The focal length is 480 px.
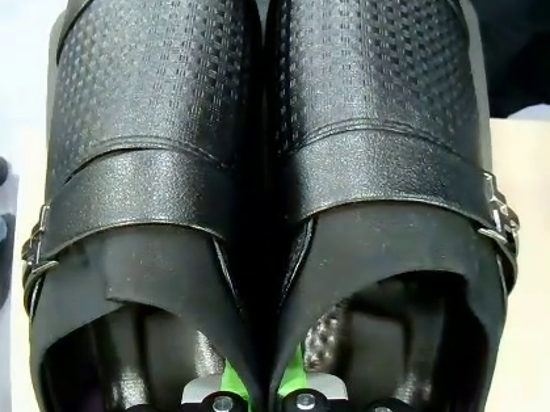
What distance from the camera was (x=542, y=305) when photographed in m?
0.293

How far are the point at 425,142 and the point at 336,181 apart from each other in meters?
0.028

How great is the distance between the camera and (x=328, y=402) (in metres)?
0.111

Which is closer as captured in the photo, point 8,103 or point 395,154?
point 395,154

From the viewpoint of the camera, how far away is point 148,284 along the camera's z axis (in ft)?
0.356

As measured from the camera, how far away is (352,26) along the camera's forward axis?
139 mm

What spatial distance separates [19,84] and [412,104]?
1517mm

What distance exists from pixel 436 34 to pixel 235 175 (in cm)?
7.9

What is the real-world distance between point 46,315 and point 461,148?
12.4 centimetres

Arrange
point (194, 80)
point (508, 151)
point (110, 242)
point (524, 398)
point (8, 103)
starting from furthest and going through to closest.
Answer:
point (8, 103), point (508, 151), point (524, 398), point (194, 80), point (110, 242)

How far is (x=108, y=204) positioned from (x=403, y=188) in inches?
2.99

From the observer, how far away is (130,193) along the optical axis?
0.388 feet

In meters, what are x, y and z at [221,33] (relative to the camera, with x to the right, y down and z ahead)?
(-0.017, -0.055, 0.144)

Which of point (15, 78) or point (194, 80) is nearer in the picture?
point (194, 80)

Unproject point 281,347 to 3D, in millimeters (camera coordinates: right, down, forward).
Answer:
(2, 35, 114)

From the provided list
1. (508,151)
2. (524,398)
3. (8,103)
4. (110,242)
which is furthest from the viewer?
(8,103)

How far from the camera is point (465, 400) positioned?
124mm

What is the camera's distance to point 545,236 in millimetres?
305

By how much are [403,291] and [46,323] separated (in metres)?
0.103

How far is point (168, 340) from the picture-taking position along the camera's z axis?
0.470 feet

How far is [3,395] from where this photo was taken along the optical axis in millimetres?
1088

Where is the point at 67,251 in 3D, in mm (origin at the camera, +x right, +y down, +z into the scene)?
(-54, 12, 116)

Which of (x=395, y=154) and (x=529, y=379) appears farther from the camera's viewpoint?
(x=529, y=379)
